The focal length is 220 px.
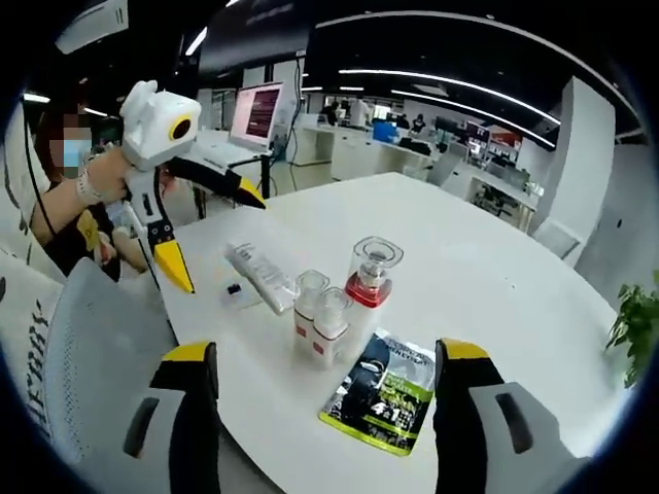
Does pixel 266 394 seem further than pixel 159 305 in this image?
No

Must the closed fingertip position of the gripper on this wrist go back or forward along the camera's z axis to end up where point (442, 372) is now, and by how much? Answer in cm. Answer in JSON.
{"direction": "back", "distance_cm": 5.2}

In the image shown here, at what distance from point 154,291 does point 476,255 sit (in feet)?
2.52

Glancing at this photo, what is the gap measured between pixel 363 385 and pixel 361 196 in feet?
2.09

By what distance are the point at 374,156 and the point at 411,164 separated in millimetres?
648

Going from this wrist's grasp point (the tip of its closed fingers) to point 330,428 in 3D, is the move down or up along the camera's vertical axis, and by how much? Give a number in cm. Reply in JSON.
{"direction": "down", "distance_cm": 14.5}

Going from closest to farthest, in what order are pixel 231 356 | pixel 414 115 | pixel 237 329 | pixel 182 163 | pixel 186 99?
pixel 186 99, pixel 182 163, pixel 231 356, pixel 237 329, pixel 414 115

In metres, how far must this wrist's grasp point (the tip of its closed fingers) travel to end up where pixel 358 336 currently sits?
0.10

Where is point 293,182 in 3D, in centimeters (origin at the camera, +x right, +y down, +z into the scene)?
(-43.6, -88.1, 284.1)

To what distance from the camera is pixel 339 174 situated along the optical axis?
9.656 feet

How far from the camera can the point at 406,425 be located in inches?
6.96

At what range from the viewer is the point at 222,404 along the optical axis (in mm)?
182

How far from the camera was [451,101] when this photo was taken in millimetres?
3701

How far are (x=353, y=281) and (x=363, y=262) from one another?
0.88 inches

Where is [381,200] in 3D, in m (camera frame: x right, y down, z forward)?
(0.195, -0.168, 0.739)

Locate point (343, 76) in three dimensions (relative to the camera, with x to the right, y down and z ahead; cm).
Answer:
(40.8, -405.6, 398.3)

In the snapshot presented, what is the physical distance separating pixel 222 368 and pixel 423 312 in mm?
321

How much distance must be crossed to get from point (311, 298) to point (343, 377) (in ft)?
0.41

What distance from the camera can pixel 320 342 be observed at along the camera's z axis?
0.684 feet

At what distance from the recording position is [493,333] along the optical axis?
0.946 feet

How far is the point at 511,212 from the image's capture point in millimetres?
2468

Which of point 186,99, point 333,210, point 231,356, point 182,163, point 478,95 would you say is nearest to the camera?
point 186,99

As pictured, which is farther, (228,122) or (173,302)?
(228,122)

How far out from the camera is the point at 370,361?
0.25m

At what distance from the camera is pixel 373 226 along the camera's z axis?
22.18 inches

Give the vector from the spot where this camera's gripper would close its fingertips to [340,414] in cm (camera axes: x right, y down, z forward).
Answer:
(0.5, 13.3, 6.6)
